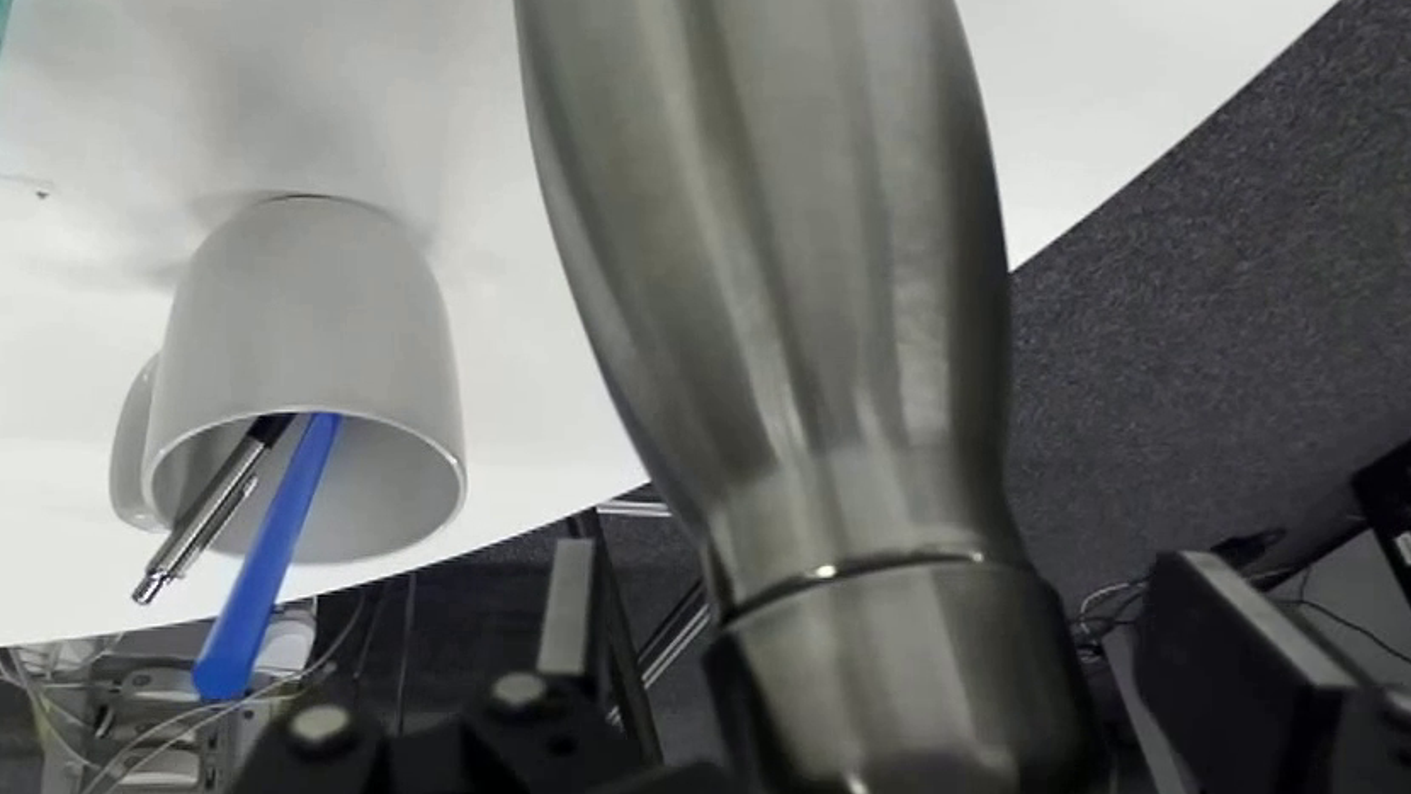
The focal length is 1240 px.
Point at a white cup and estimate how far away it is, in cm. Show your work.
Pixel: (310, 325)
Opposite edges: (161, 347), (460, 411)
Size in the image = √((460 − 161)² + (411 − 347)²) = 306 px
Real size ≈ 9.3 cm
Depth = focal length × real size ÷ size in the image = 1240 × 9.3 ÷ 306 = 37.7 cm
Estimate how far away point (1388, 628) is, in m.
2.799
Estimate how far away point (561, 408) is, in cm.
54.5
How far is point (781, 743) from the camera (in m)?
0.121
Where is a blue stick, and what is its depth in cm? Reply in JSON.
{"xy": [272, 563], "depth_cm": 24.7}
